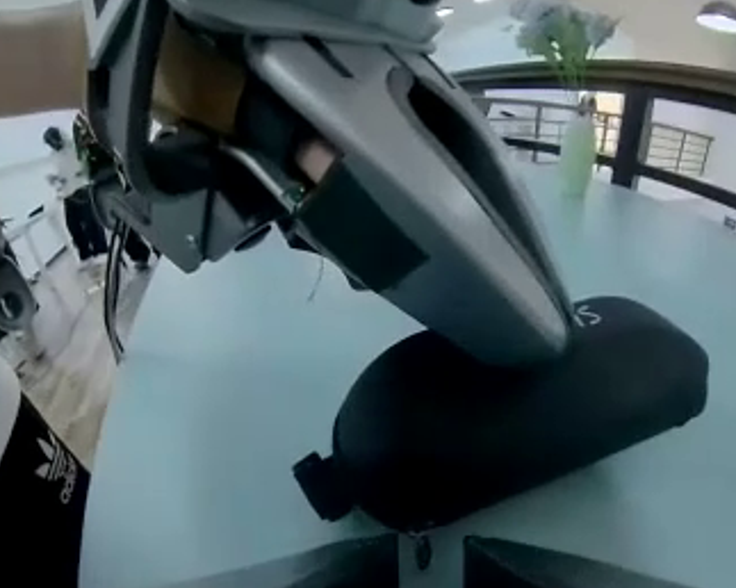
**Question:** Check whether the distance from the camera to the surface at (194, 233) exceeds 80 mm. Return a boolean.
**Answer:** true

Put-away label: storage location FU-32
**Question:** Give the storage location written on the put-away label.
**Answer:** FU-32

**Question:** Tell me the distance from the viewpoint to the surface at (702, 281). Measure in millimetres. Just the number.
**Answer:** 251

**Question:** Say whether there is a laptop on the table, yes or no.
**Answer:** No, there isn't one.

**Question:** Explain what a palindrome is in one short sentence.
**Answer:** A palindrome is a word or phrase that reads the same forwards and backwards.

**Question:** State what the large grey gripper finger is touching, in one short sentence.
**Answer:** It is touching a black, rounded case with a zipper.

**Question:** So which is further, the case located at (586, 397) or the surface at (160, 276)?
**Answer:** surface at (160, 276)

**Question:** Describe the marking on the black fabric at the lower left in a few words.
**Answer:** A white Adidas trefoil logo

